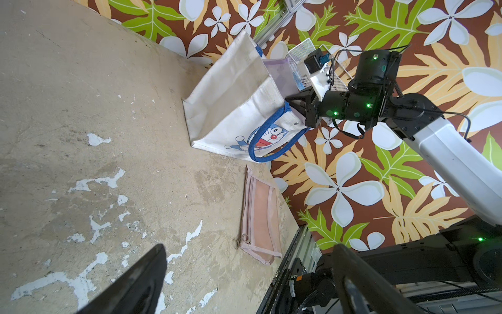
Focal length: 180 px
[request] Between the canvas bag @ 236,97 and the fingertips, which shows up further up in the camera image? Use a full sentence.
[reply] In the camera image, the canvas bag @ 236,97 appears further up.
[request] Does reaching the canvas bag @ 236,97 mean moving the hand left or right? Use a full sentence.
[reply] To center on the canvas bag @ 236,97, the arm must translate left.
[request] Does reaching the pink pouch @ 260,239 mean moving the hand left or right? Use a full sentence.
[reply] To center on the pink pouch @ 260,239, the arm must translate right.
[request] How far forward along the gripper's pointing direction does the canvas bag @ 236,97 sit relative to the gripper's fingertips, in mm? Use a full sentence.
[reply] The approach-axis offset between the TCP and the canvas bag @ 236,97 is 342 mm.
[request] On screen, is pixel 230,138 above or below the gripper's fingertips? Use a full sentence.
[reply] In the photo, pixel 230,138 is above the gripper's fingertips.
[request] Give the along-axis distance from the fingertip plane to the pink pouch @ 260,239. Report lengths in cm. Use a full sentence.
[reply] Looking down the gripper's axis, the fingertips are behind the pink pouch @ 260,239 by 23.0 cm.
